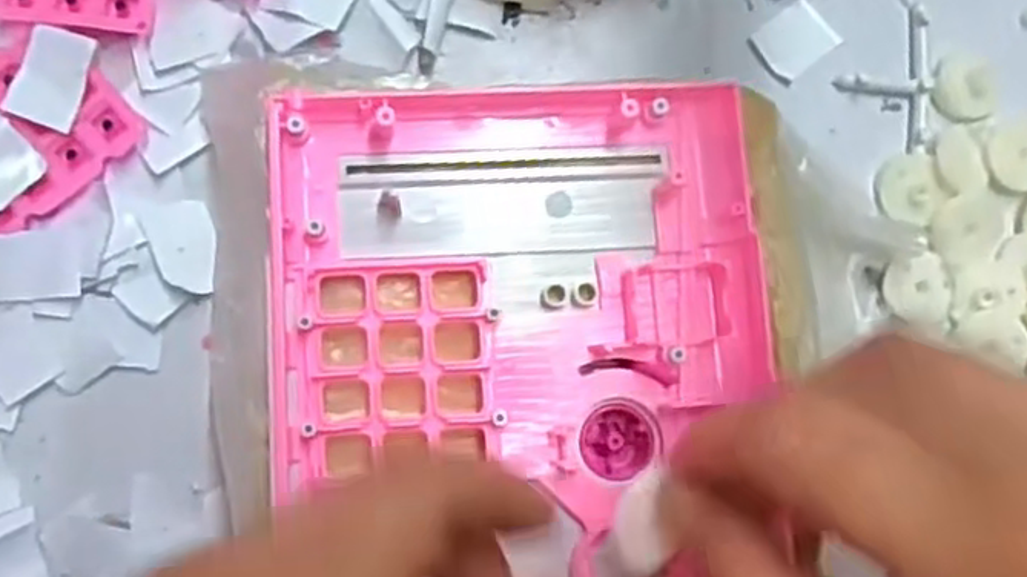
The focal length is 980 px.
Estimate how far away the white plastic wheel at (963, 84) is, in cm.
31.6
